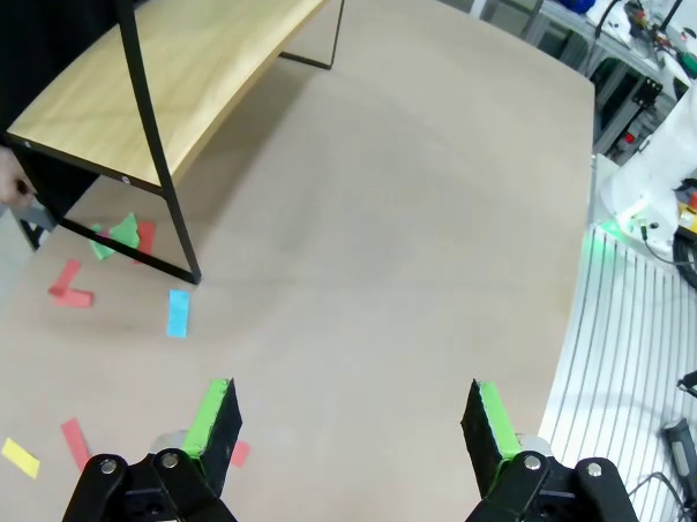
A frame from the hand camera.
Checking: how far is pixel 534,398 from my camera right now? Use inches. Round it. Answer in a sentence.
The camera is 16 in from pixel 534,398.
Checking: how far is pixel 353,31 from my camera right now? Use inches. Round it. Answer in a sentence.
The camera is 27 in from pixel 353,31.
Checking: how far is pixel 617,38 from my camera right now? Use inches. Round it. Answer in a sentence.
The camera is 54 in from pixel 617,38.
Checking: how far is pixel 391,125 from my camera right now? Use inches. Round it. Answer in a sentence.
The camera is 22 in from pixel 391,125.
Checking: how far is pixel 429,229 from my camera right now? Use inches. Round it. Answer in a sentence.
The camera is 19 in from pixel 429,229.
